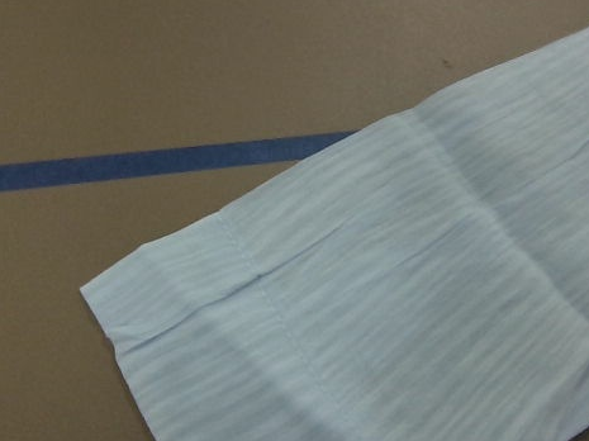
- sensor-to-spot at pixel (108, 250) distance: 18.1 cm
- range the spot at pixel (393, 241) to the spot at pixel (446, 36): 10.3 cm
- farther object (the spot at pixel (549, 10) | the spot at pixel (229, 393)): the spot at pixel (549, 10)
